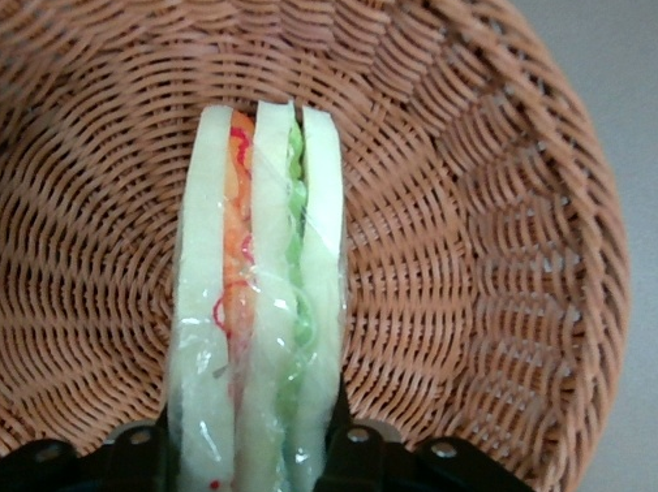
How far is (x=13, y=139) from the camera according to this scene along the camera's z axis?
19.6 cm

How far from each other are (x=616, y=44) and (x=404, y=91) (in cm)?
10.2

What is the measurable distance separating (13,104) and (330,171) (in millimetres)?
128

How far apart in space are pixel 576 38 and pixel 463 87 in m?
0.079

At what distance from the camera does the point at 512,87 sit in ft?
0.532

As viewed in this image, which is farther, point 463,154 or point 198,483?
point 463,154

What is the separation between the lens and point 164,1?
0.578ft

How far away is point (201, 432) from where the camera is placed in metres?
0.127

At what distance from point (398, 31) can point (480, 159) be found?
5.5 cm

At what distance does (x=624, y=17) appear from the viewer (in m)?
0.216

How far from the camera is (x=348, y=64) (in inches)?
7.52

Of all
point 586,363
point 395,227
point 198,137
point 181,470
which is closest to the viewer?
point 181,470

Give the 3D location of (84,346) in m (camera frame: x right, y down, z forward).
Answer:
(-0.108, 0.045, 0.219)

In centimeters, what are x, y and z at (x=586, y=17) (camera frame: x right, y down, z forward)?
(10.8, -9.6, 21.5)

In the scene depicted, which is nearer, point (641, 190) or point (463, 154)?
point (463, 154)

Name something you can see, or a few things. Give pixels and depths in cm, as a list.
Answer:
- sandwich (261, 301): 14.0 cm

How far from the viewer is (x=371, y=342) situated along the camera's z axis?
0.732 feet

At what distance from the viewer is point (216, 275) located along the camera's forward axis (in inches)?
5.49
